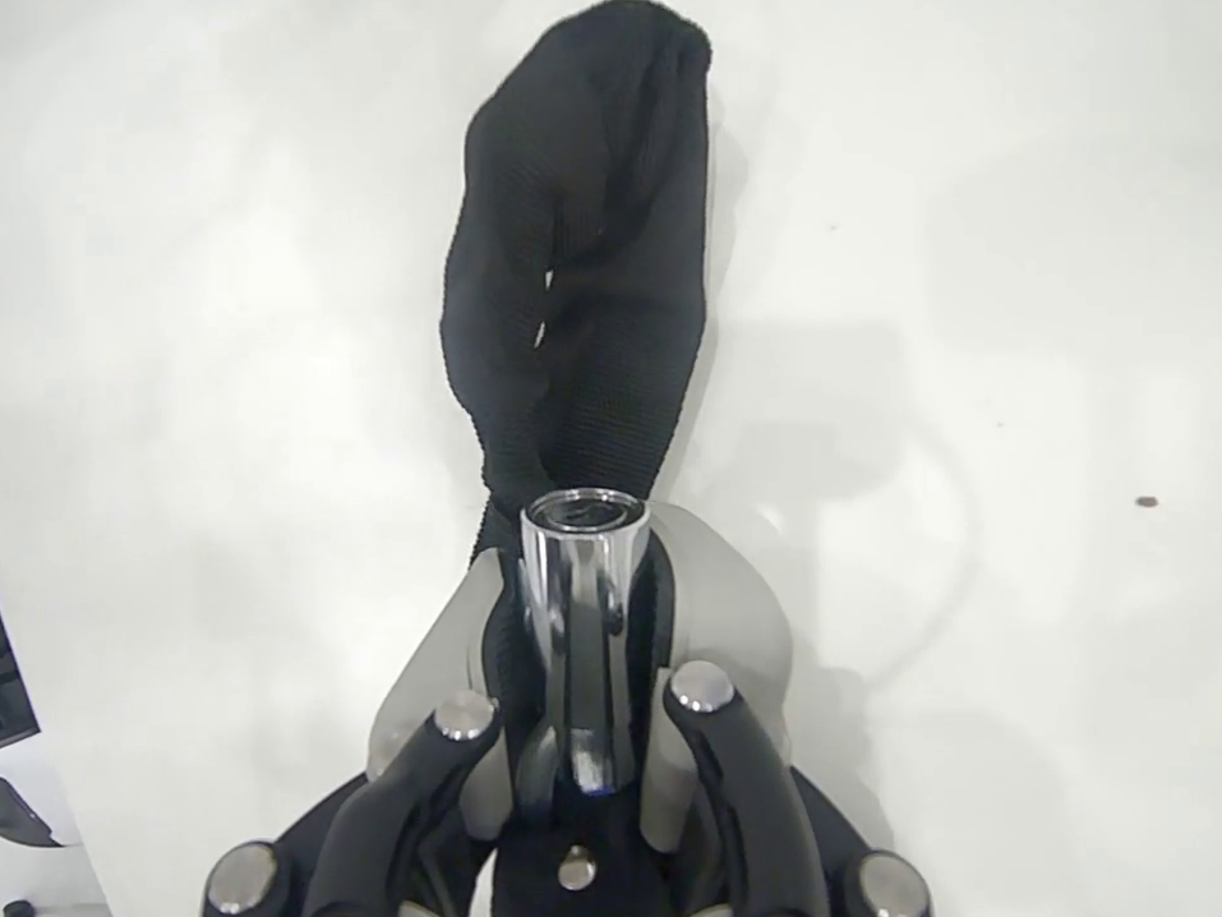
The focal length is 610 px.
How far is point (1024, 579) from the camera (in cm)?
12.2
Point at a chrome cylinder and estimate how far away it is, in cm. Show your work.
Location: (575, 549)
Edges: (577, 790), (586, 488)
Size in the image = sqrt((586 - 577)**2 + (790 - 488)**2) = 302 px
True size ~ 5.4 cm
Depth = focal length * true size / size in the image = 610 * 5.4 / 302 = 10.9 cm
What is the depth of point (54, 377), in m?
0.193
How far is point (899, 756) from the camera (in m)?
0.131
